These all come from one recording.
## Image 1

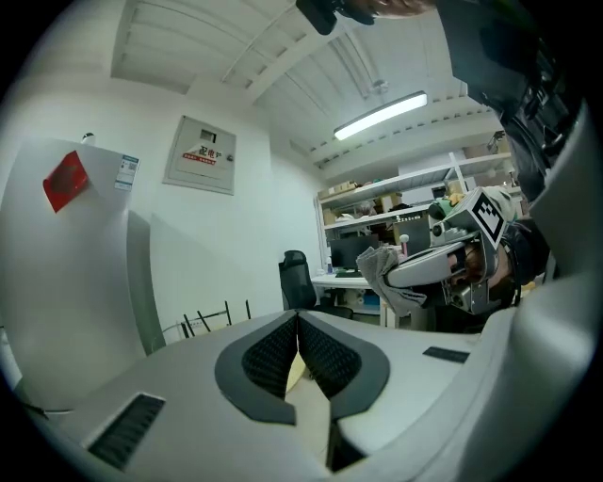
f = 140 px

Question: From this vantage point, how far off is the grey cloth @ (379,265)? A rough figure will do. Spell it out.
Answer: Sixteen centimetres.

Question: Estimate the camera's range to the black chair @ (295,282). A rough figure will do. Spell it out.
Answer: One hundred forty-seven centimetres.

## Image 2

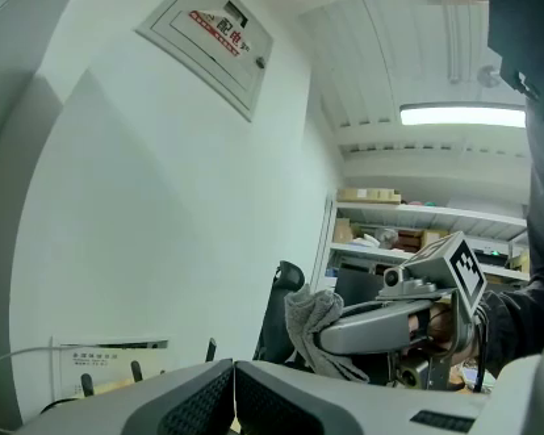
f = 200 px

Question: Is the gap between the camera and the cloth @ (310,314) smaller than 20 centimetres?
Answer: Yes.

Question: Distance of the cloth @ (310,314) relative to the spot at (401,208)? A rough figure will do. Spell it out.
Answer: Two hundred six centimetres.

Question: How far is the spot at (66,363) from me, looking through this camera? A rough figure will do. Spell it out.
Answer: Twenty-one centimetres.

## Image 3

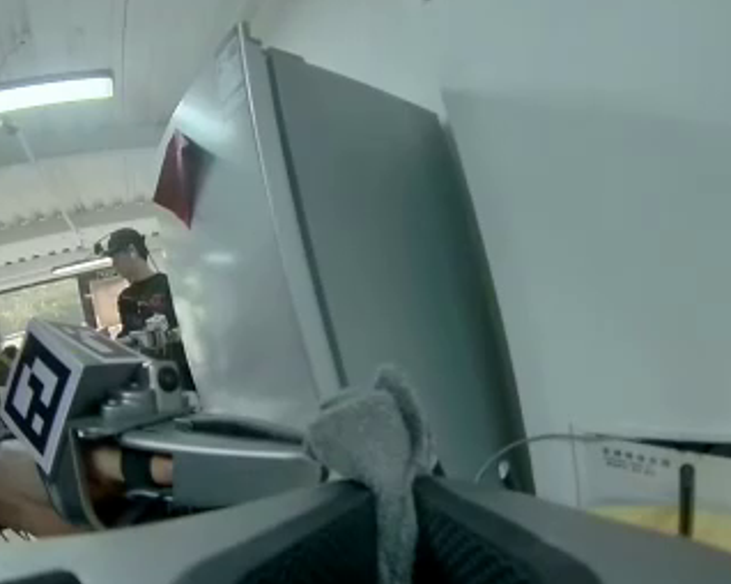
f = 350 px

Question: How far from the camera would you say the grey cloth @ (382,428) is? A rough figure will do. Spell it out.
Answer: Ten centimetres.

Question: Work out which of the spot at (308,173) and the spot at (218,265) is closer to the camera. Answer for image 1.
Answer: The spot at (218,265).

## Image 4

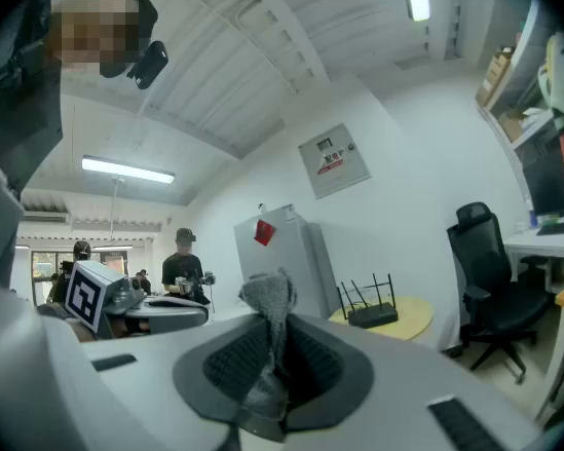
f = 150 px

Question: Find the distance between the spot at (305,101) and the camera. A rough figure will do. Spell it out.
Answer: One hundred forty-eight centimetres.

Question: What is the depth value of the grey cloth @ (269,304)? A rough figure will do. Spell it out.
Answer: Ten centimetres.

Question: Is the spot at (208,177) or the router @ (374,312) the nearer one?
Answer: The router @ (374,312).

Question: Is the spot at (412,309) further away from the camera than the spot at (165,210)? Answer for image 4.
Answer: No.

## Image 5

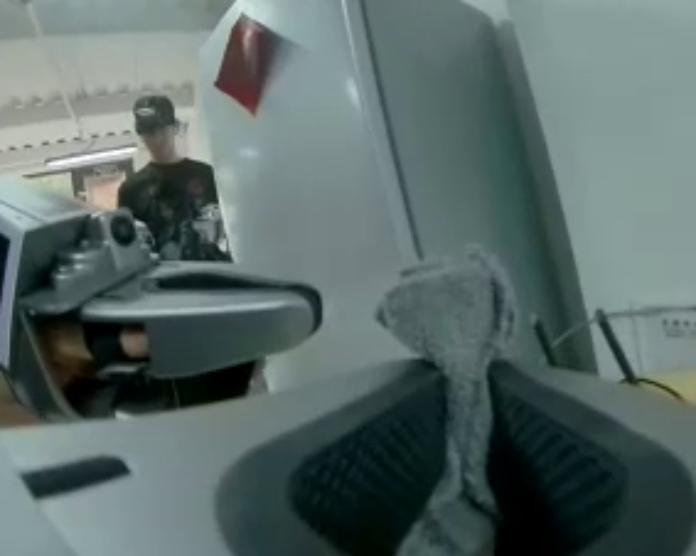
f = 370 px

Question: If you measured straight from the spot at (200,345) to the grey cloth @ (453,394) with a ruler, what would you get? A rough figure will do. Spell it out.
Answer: Eleven centimetres.

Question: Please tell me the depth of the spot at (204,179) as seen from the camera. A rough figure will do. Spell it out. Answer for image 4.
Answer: Two hundred seventy-two centimetres.

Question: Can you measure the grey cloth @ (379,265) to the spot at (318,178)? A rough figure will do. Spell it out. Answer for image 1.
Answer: Two hundred eighty-seven centimetres.

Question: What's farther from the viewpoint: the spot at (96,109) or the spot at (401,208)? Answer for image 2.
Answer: The spot at (401,208).

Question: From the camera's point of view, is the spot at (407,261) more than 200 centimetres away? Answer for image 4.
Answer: No.

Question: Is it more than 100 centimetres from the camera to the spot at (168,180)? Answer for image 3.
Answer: No.

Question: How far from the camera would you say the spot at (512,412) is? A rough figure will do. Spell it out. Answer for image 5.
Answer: Nine centimetres.

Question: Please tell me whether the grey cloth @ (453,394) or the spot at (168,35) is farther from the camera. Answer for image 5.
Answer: The spot at (168,35).

